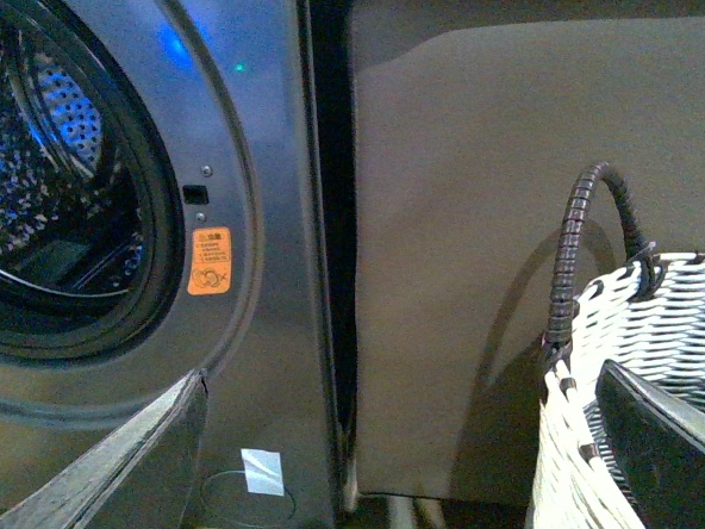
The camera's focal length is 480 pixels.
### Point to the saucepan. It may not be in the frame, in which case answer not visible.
not visible

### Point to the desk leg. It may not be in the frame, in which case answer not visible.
not visible

